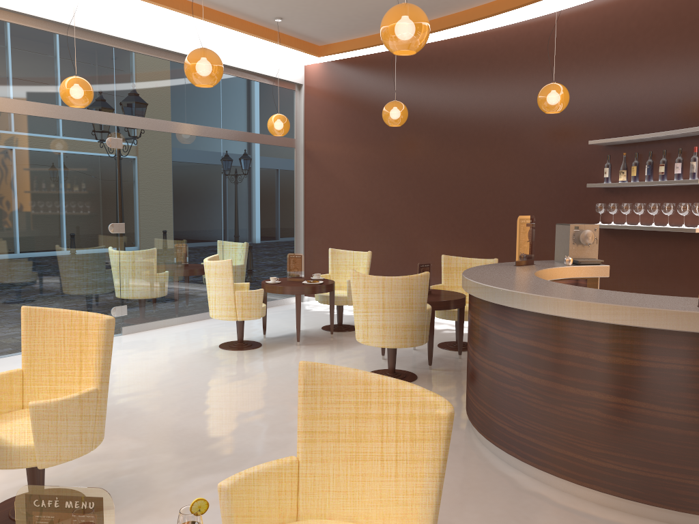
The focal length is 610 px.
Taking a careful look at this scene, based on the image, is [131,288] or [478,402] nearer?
[478,402]

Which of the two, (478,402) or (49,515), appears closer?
(49,515)

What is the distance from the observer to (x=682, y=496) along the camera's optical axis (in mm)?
2981

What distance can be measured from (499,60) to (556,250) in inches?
126

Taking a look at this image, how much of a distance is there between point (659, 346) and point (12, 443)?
10.3 ft

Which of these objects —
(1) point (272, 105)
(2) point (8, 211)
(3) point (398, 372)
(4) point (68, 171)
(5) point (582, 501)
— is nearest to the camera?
(5) point (582, 501)

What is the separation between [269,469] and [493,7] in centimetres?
656

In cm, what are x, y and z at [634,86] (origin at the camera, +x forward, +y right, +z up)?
(610, 287, 176)

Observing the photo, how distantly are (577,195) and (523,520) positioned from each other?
14.9 ft

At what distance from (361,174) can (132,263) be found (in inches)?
140

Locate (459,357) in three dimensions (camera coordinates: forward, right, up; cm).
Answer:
(632, 114, -99)

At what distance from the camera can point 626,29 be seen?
6.16m

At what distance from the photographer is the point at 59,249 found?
21.8ft

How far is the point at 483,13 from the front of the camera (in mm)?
7259

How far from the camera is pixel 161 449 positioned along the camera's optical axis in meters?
3.92

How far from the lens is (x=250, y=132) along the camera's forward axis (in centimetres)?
886

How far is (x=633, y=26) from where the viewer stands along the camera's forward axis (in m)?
6.08

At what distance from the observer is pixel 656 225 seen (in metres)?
5.92

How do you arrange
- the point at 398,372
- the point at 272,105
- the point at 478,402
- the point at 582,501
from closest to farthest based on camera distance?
the point at 582,501
the point at 478,402
the point at 398,372
the point at 272,105

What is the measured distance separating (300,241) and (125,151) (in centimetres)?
338

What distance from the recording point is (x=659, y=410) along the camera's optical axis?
2999 millimetres

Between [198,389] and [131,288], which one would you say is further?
[131,288]

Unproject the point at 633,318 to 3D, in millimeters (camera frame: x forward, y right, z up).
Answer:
(2986, 1403, -278)
